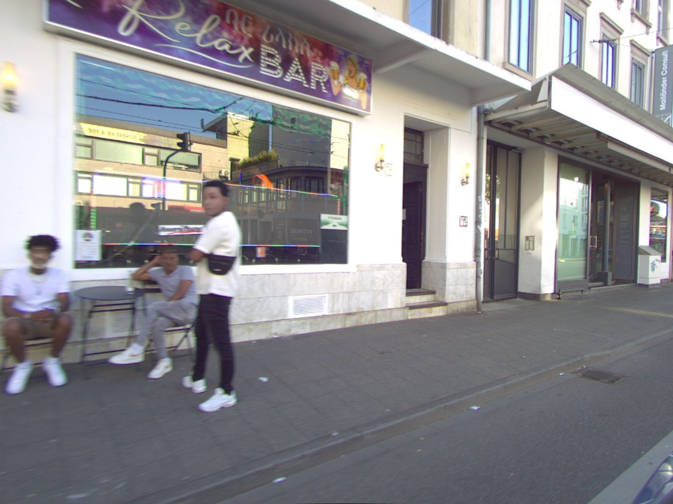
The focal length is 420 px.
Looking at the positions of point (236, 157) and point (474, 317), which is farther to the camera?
point (236, 157)

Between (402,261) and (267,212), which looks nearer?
(267,212)

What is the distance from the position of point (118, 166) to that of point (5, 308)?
8.42 meters

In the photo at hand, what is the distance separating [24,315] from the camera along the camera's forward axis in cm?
363

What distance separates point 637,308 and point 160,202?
9.99 metres

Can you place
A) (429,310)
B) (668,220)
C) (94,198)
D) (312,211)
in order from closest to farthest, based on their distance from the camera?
(94,198)
(312,211)
(429,310)
(668,220)

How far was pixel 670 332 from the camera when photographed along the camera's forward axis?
763 centimetres

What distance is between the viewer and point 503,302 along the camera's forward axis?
9.35 meters

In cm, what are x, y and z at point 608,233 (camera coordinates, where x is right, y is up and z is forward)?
(842, 56, 1267)

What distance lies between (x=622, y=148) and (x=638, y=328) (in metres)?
4.09

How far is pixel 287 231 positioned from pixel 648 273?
13374 millimetres

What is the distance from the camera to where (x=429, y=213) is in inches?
319

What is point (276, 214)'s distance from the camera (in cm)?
569

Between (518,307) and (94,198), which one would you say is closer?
(94,198)

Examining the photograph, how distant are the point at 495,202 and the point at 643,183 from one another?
6506mm

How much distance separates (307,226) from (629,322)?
21.9 ft

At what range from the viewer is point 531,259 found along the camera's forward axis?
10.1 m

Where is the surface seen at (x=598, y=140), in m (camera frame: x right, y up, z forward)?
(6.10, 2.50, 9.53)

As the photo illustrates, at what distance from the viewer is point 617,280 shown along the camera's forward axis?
13421mm

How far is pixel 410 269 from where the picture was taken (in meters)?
8.30

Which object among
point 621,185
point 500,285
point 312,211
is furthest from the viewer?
point 621,185

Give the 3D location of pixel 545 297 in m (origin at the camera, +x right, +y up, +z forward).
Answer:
(5.04, -1.07, 9.93)

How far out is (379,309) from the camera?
22.1ft
